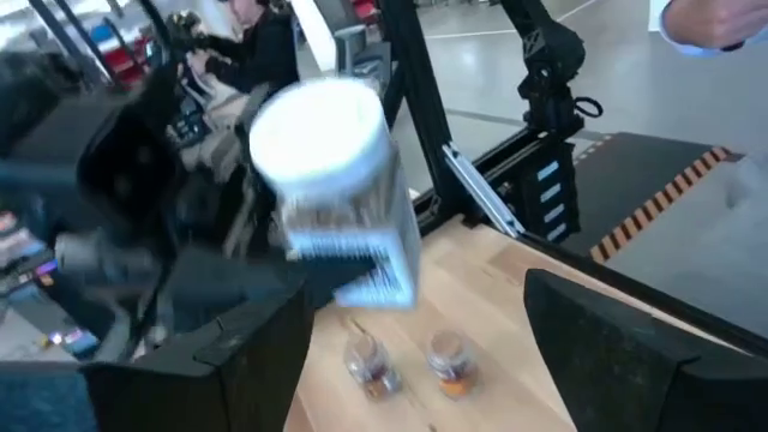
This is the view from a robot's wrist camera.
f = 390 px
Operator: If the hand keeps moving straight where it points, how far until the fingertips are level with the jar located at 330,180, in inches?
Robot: 1.5 in ahead.
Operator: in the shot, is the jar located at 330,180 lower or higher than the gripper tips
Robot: In the shot, the jar located at 330,180 appears higher than the gripper tips.
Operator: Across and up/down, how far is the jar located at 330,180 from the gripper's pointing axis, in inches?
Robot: It's 1.2 in to the left and 0.8 in up in the gripper's frame.
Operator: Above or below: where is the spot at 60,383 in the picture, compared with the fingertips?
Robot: The spot at 60,383 appears below the fingertips in the picture.
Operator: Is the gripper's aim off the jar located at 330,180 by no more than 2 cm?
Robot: Nope.
